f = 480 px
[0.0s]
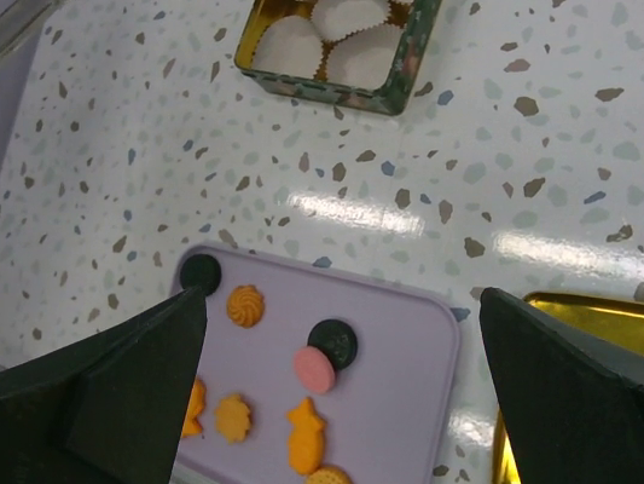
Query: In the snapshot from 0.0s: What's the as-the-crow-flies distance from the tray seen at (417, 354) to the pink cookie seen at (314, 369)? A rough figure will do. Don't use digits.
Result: ninety millimetres
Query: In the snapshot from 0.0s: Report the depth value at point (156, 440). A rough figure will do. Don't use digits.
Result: one hundred thirteen millimetres
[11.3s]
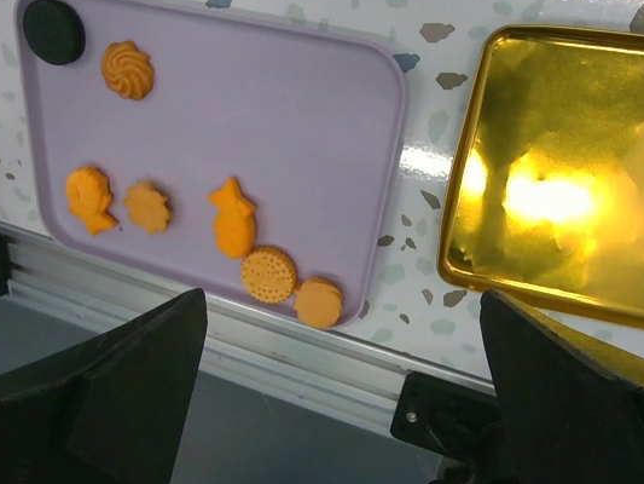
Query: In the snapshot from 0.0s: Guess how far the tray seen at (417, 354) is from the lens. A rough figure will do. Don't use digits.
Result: three hundred ninety-eight millimetres
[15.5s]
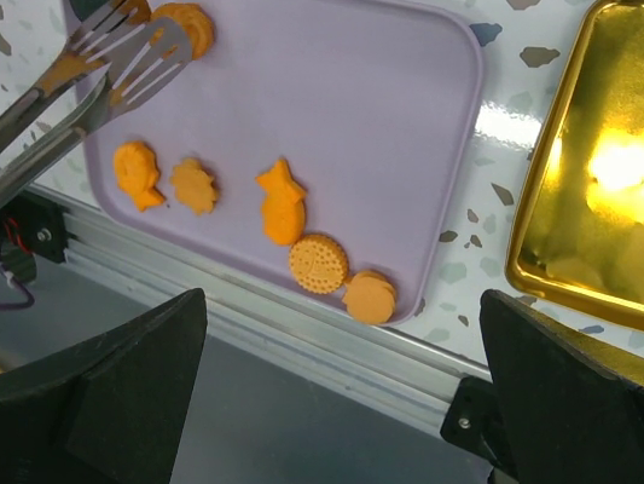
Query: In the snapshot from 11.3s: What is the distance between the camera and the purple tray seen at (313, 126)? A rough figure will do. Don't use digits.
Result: three hundred thirty-eight millimetres
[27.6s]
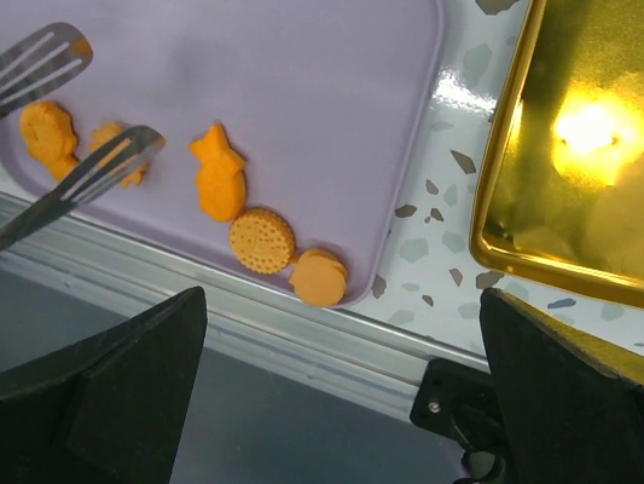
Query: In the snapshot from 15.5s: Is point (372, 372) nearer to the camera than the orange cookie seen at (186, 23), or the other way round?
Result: the orange cookie seen at (186, 23)
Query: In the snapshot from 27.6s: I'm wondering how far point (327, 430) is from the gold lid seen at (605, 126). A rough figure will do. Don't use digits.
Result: three hundred twenty-six millimetres
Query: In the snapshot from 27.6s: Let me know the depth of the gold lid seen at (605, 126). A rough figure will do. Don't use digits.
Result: two hundred twenty-four millimetres
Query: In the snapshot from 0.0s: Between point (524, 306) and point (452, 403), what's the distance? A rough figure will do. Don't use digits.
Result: two hundred ninety-one millimetres
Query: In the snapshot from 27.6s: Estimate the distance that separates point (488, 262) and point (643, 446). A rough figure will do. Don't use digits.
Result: two hundred eighteen millimetres
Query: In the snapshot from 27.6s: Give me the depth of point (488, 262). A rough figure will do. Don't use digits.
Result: two hundred seventy-seven millimetres
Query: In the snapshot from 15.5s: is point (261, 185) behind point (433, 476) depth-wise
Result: no
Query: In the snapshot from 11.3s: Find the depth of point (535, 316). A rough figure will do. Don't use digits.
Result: one hundred thirteen millimetres
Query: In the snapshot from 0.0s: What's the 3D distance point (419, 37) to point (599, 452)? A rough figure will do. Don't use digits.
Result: four hundred six millimetres
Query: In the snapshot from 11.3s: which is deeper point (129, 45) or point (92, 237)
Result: point (92, 237)
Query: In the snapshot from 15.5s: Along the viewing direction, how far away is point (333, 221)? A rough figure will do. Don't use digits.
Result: three hundred forty-six millimetres
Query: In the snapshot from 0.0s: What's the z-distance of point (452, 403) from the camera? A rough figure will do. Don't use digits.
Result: three hundred eighty-two millimetres
